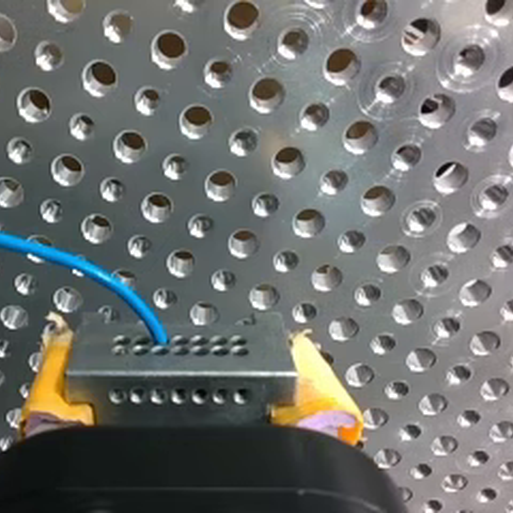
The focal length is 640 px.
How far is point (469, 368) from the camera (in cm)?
21.2
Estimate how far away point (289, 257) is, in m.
0.199
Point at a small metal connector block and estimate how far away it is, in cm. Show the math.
Position in the image: (208, 379)
Edges: (66, 374), (293, 368)
Apparent size = √((293 - 66)² + (374 - 368)²) = 227 px
Physical size ≈ 3.9 cm
Depth = focal length · physical size / apparent size = 640 · 3.9 / 227 = 11.0 cm
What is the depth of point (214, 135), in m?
0.178
